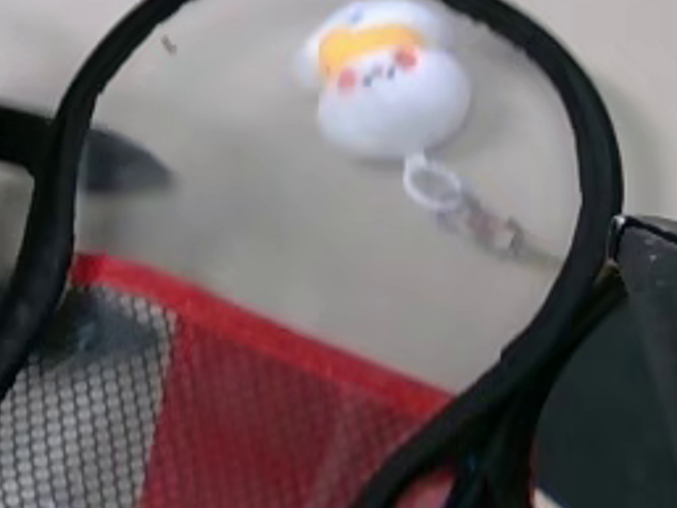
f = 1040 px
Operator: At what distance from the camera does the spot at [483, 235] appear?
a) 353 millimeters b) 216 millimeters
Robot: a
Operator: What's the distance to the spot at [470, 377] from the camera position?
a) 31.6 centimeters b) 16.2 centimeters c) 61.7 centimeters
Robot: a
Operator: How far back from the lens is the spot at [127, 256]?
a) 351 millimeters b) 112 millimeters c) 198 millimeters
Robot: a
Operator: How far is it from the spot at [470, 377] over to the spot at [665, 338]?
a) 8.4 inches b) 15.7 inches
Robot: a
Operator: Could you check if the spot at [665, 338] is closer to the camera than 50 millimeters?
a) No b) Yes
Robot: a
